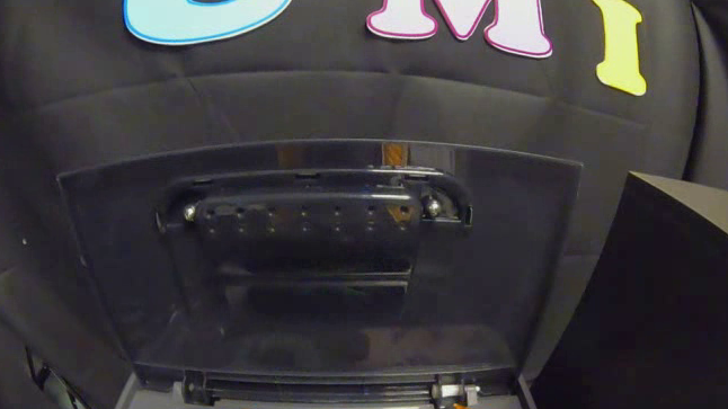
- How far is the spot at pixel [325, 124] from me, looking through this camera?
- about 56.9 centimetres
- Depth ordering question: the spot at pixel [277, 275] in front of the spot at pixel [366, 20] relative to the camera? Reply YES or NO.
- YES
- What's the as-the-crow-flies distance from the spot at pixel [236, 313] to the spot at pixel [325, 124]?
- about 40.1 centimetres
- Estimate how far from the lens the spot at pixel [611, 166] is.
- about 70.8 centimetres
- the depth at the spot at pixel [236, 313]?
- about 24.4 centimetres
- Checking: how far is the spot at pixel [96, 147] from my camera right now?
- about 48.7 centimetres
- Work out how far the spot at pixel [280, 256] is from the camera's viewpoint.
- about 22.5 centimetres
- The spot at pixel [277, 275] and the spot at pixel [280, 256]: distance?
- about 1.8 centimetres
